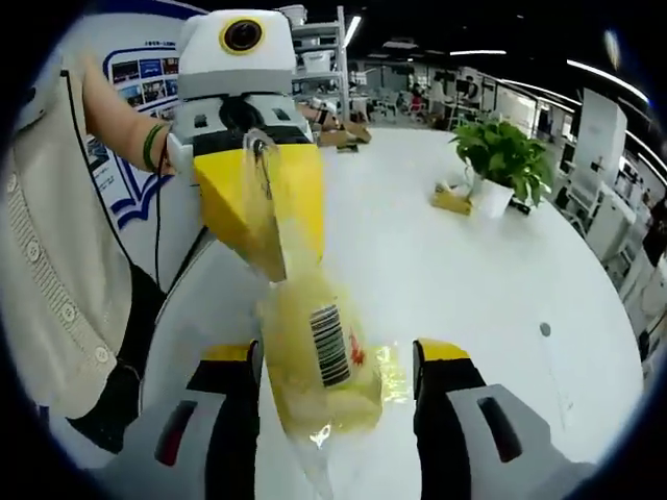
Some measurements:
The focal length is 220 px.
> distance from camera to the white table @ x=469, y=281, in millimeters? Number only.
432
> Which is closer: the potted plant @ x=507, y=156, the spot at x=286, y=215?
spot at x=286, y=215
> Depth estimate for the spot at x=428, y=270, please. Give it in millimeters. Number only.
471
